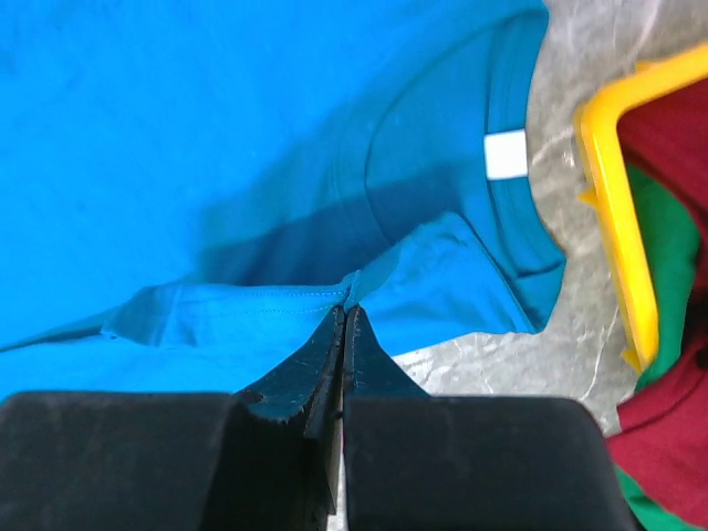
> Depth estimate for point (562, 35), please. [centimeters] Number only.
23.9
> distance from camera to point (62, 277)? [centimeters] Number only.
30.7
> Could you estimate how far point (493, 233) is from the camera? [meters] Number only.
0.283
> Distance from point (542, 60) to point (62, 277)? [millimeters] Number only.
346
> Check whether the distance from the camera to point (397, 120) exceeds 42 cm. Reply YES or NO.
NO
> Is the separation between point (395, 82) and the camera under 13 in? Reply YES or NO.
YES
